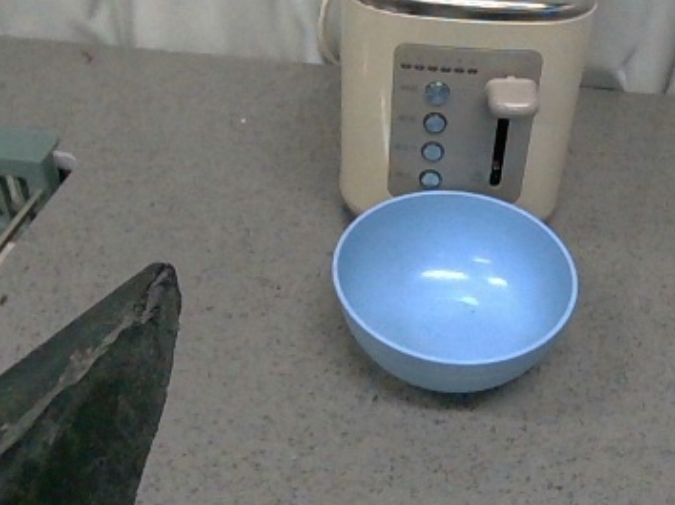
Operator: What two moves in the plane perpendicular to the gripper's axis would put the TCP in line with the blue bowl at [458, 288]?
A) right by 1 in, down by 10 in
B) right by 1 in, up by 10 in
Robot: A
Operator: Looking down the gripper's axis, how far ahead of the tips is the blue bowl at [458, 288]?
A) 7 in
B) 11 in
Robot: B
